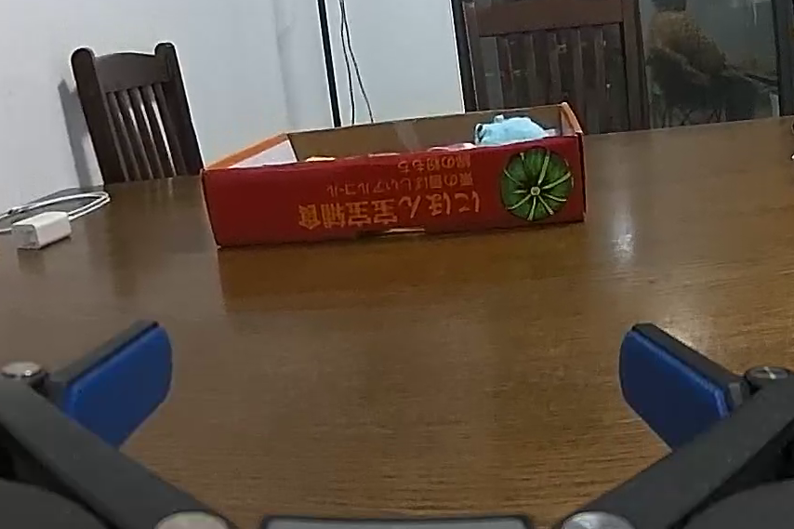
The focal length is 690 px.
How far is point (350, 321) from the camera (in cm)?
40.2
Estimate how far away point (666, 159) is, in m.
0.704
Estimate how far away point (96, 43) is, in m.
1.227
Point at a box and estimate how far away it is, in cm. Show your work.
Location: (398, 177)
Edge pixels: (206, 199), (582, 162)
Apparent span = √((582 - 206)² + (199 - 162)²) = 378 px
True span ≈ 31.4 cm
Depth = focal length × true span / apparent span = 690 × 31.4 / 378 = 57.3 cm
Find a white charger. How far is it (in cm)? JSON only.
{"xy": [32, 231], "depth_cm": 66.9}
